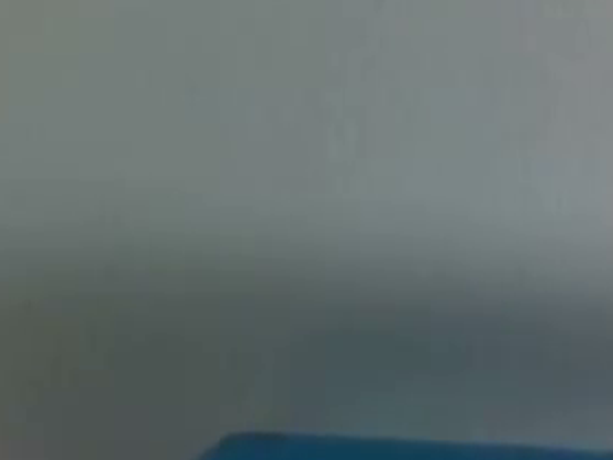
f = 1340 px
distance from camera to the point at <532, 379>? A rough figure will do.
About 14 centimetres
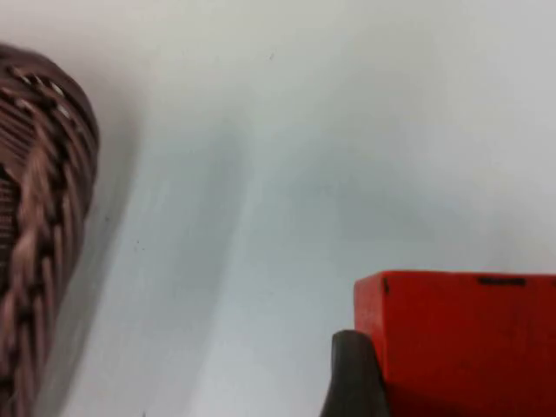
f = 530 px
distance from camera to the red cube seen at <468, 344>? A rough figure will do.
About 10 centimetres
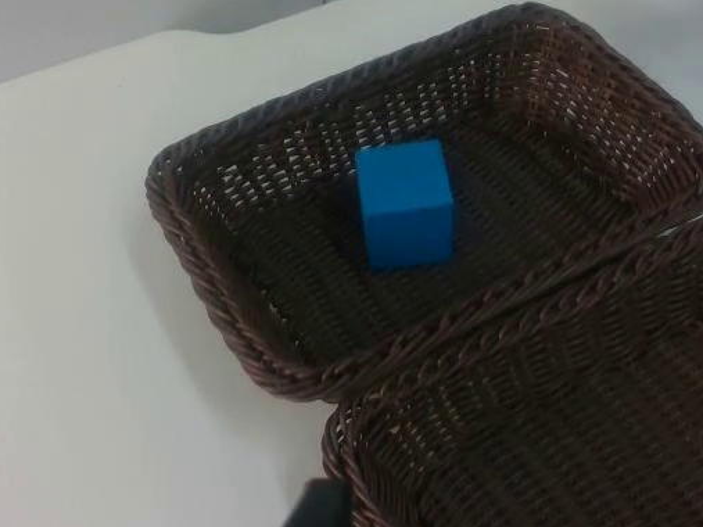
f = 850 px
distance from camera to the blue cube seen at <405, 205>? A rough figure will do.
About 46 centimetres
